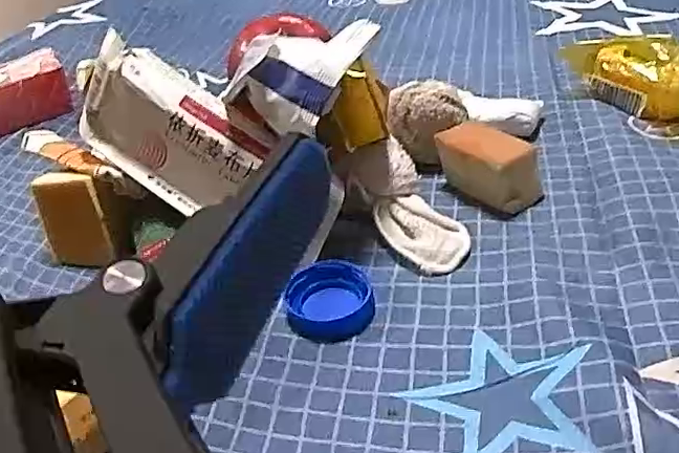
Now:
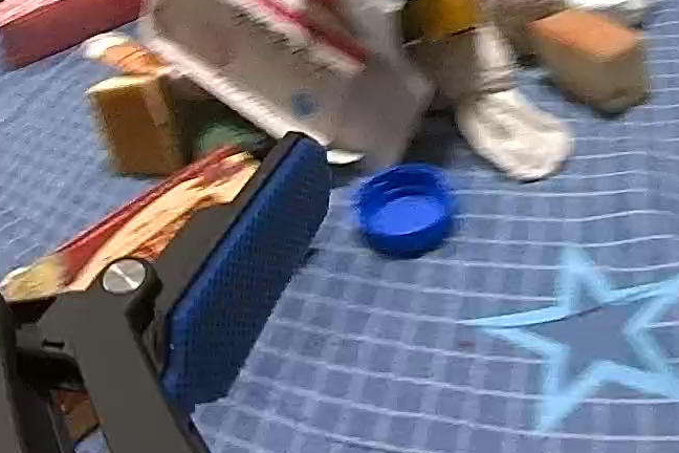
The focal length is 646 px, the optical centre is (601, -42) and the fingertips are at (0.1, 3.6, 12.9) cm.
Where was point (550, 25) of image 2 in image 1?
[451, 136]
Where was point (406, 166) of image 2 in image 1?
[326, 262]
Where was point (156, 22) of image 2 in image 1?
[92, 124]
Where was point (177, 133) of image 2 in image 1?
[117, 228]
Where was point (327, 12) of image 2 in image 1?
[253, 122]
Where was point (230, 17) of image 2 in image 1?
[164, 123]
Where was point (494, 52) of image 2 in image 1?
[401, 161]
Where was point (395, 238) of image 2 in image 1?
[322, 324]
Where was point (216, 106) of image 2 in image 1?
[151, 204]
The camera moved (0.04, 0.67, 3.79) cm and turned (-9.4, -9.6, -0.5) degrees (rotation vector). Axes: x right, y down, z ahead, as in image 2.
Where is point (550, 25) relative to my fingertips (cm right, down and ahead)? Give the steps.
In image 1: (451, 136)
Lens distortion: too large to triangulate
Depth ≈ 31.3 cm
Right of the camera = (x − centre x) × depth / focal length = (550 − 601) × 31.3 / 646 = -2.5 cm
Down from the camera = (y − centre y) × depth / focal length = (25 − (-42)) × 31.3 / 646 = 3.2 cm
Offset = (right, down, depth) − fingertips = (-2.5, 3.2, 31.3) − (0.1, 3.6, 12.9) = (-2.6, -0.4, 18.4) cm
Between the fingers? no
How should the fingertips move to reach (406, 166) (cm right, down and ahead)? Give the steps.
In image 1: (326, 262)
Lens distortion: too large to triangulate
Depth ≈ 24.7 cm
Right of the camera ≈ -8.0 cm
Down from the camera ≈ 8.5 cm
Offset = (right, down, depth) − fingertips = (-8.0, 8.5, 24.7) − (0.1, 3.6, 12.9) = (-8.1, 4.9, 11.8) cm
Between the fingers? no
